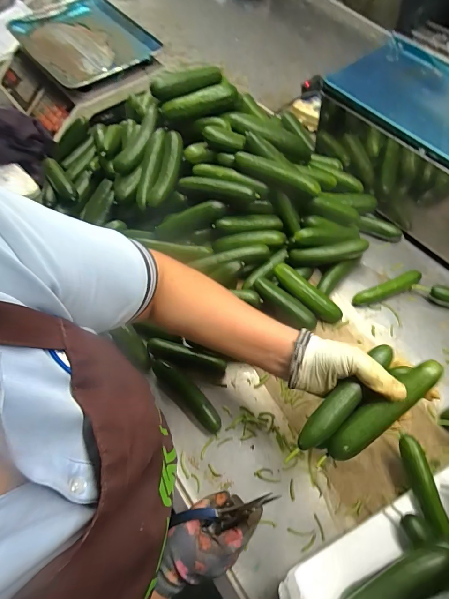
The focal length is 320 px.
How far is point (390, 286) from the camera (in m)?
0.544
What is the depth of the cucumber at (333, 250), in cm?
54.8
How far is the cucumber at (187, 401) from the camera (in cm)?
47.8
